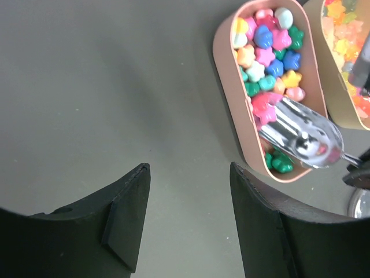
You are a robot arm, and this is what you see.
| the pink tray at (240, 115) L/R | Right. |
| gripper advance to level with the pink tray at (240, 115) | 3.7 inches. |
